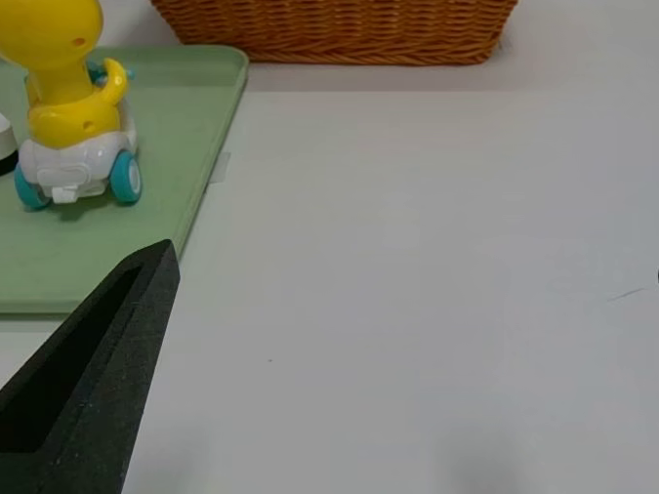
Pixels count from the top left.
How far away from the viewer does pixel (x=371, y=484) sit (inches)? No need to be exact.
Answer:
Approximately 8 inches
Depth check: is pixel (x=499, y=335) in front of pixel (x=597, y=160) from the camera's point of view?
Answer:
Yep
What depth would a depth sensor at the camera report for pixel (x=153, y=474) (inches)? No need to be exact.
Answer:
Approximately 8 inches
From where this photo was taken, how far away is pixel (x=597, y=230) (inches)? No need to be exact.
Answer:
Approximately 12 inches
